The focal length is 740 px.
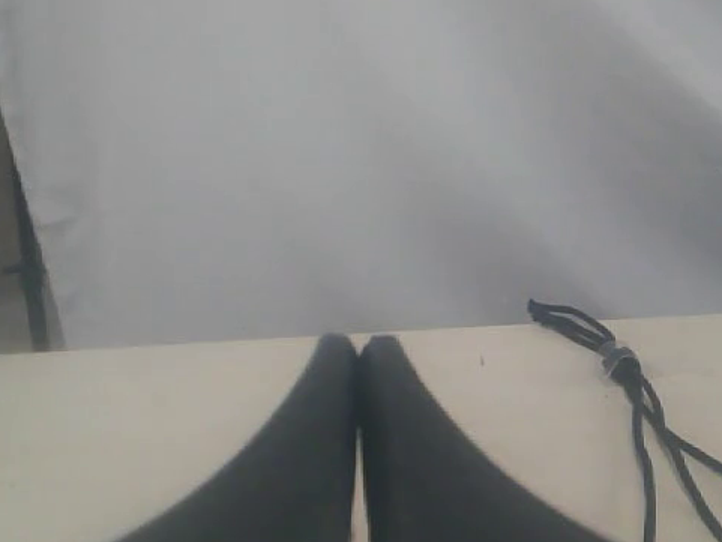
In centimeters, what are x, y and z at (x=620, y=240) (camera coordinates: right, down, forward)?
(30.1, -3.5, 85.7)

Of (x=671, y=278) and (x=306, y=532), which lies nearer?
(x=306, y=532)

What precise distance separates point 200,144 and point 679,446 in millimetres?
566

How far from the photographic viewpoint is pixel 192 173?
836mm

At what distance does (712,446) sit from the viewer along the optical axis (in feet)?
1.637

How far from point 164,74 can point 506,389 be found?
49.9cm

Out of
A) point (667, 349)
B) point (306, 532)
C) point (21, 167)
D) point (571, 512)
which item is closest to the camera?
point (306, 532)

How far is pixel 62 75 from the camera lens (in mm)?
821

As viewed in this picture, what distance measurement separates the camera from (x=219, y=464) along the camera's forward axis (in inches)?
19.31

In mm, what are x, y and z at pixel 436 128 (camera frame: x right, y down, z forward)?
(82, -156, 797)

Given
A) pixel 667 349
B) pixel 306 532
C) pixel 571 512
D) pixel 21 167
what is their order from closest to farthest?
pixel 306 532
pixel 571 512
pixel 667 349
pixel 21 167

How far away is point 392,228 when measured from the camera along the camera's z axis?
837 millimetres

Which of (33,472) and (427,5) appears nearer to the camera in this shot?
(33,472)

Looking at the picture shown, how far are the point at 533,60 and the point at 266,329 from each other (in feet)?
1.424

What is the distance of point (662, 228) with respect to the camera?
0.856m

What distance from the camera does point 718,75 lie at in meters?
0.809

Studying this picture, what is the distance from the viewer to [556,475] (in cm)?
48.1

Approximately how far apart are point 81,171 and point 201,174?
149 mm

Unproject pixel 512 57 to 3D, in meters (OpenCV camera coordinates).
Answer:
(0.163, -0.229, 0.778)

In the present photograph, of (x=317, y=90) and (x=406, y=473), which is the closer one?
(x=406, y=473)

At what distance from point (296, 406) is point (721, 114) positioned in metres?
0.849

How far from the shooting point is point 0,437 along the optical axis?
525 millimetres

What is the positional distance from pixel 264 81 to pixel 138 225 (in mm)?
235
